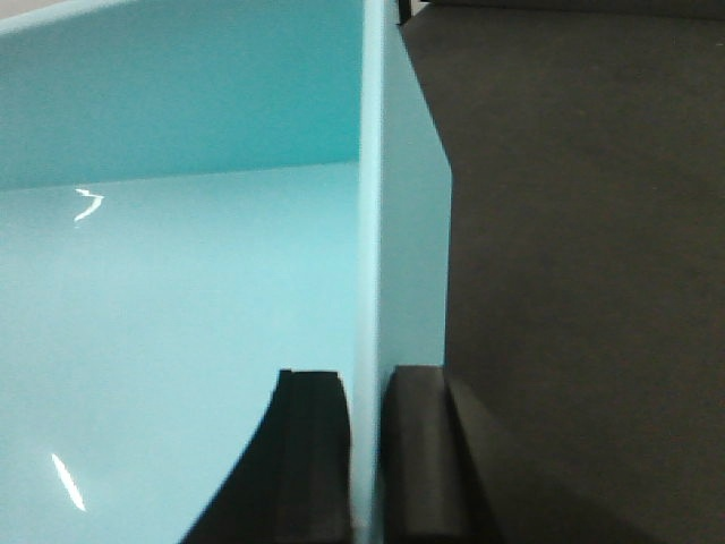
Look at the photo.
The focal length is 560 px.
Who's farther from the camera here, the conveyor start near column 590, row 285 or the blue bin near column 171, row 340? the conveyor start
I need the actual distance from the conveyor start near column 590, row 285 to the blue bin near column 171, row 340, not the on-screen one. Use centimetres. 43.7 centimetres
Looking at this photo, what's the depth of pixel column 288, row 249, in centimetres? 22.8 centimetres
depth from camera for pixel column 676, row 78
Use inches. 28.7 inches
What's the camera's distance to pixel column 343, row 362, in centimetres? 20.8 centimetres
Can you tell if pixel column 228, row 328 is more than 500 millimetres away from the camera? no
